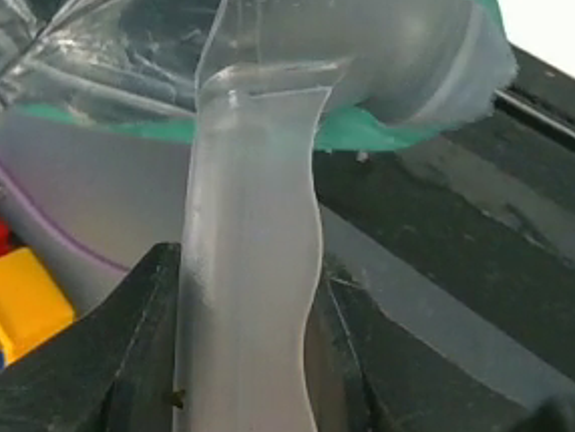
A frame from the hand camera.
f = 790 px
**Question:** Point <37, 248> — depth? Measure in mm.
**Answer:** ~886 millimeters

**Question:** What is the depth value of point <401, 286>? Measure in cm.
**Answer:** ~55.7 centimeters

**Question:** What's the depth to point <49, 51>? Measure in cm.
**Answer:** ~16.1 centimeters

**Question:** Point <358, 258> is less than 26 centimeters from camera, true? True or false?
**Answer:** false

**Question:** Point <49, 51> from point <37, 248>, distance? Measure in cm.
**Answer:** ~76.5 centimeters

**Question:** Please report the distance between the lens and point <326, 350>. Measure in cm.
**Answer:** ~9.7 centimeters

